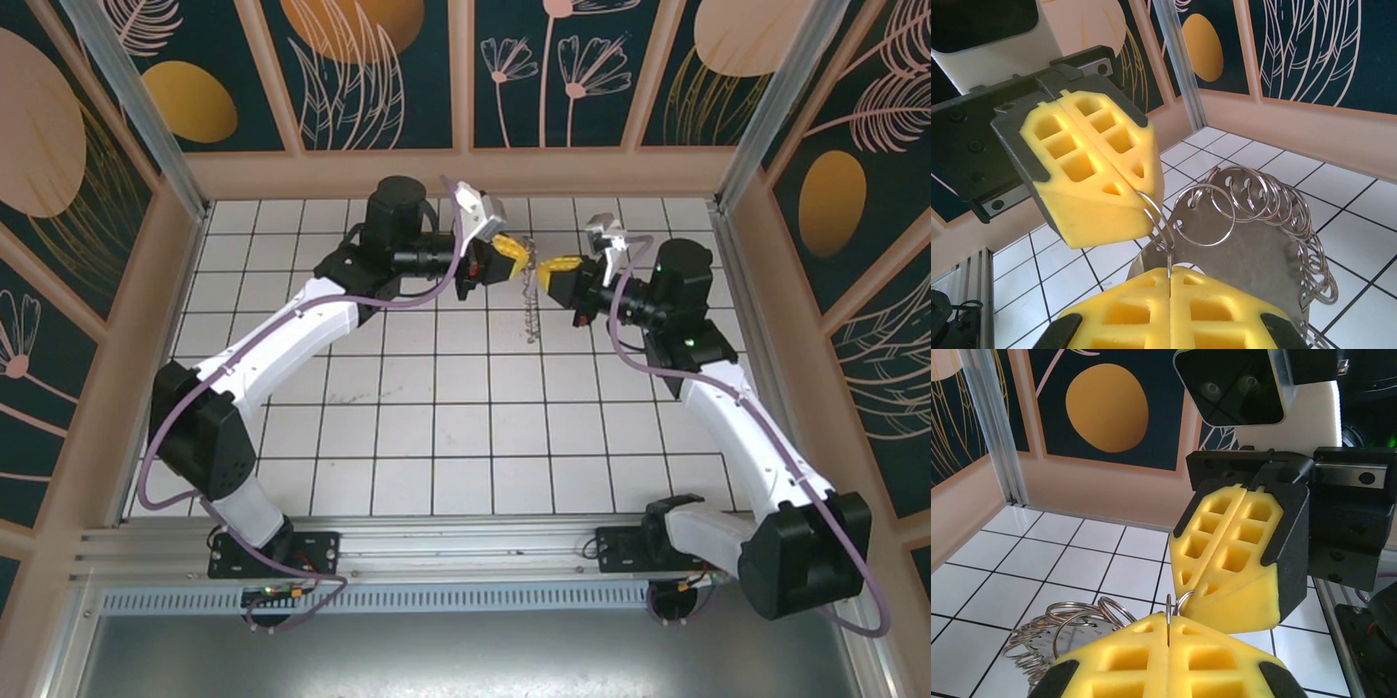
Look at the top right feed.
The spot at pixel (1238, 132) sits 81 cm from the camera.
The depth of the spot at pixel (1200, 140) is 85 cm.
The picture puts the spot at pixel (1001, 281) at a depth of 62 cm.
